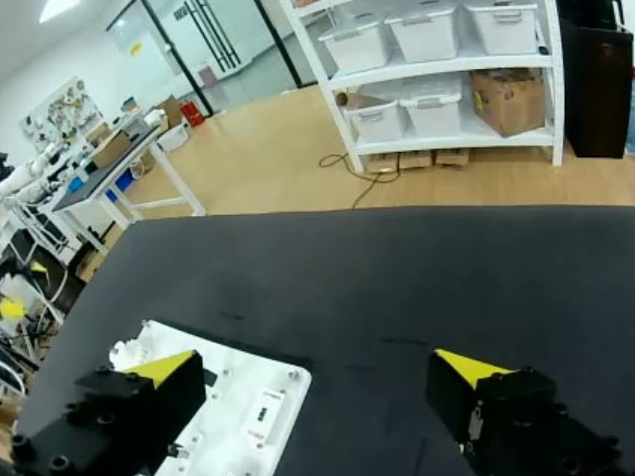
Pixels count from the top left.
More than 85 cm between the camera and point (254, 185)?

Yes.

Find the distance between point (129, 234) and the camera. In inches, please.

28.0 in.

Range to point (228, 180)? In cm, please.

229.0 cm.

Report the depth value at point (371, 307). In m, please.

0.314 m.

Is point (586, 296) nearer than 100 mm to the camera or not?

No.

